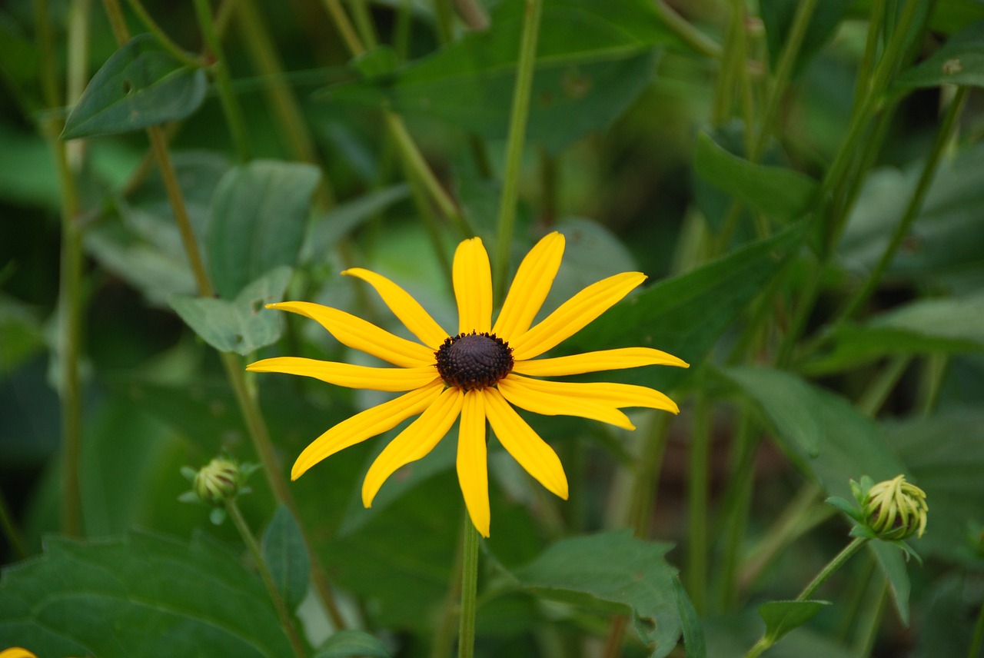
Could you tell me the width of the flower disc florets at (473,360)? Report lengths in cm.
Probably around 1.4cm.
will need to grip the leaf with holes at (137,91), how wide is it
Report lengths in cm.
Around 1.7cm across.
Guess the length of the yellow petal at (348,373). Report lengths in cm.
Around 3.5cm long.
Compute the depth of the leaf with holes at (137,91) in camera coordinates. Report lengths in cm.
About 27.9cm from the camera.
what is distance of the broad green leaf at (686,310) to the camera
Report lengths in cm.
Looks like 28.7cm.
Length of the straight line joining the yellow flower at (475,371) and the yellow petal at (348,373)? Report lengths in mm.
About 24mm apart.
